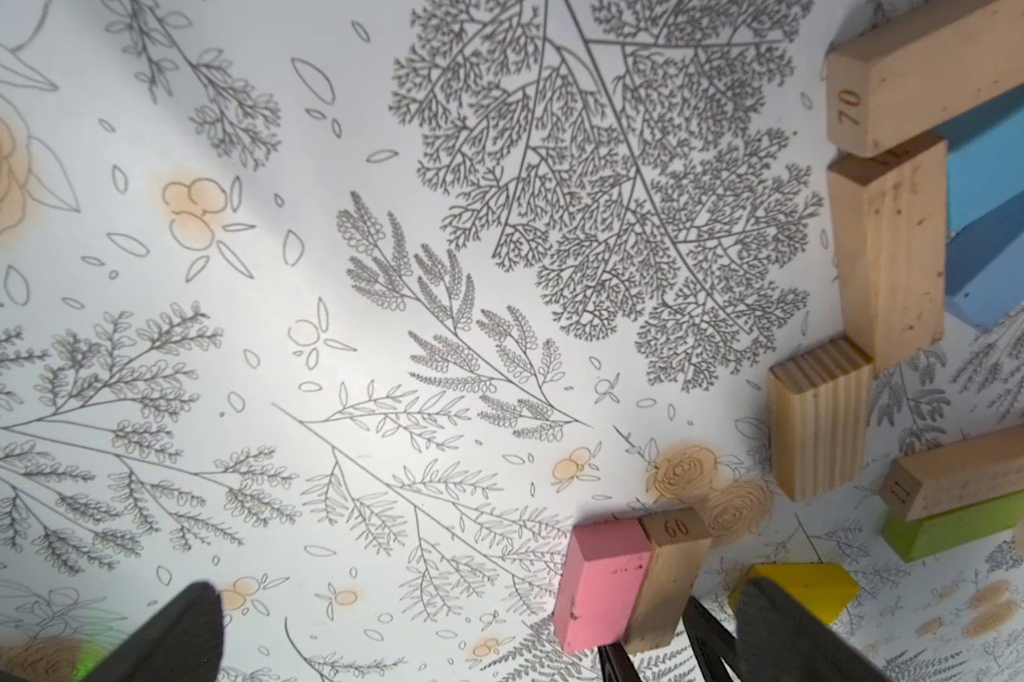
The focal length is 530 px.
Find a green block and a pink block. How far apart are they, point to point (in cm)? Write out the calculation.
Green block: pixel (918, 539), depth ~ 24.7 cm
Pink block: pixel (608, 556), depth ~ 20.3 cm
Offset across the image ~ 15.6 cm
Depth offset = 24.7 - 20.3 = 4.4 cm
Straight-line distance = sqrt(offset across the image**2 + depth offset**2) = sqrt(15.6**2 + 4.4**2) = 16.2 cm
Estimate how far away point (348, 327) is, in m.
0.149
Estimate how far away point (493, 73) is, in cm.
12.4
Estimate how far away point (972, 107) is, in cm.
13.7
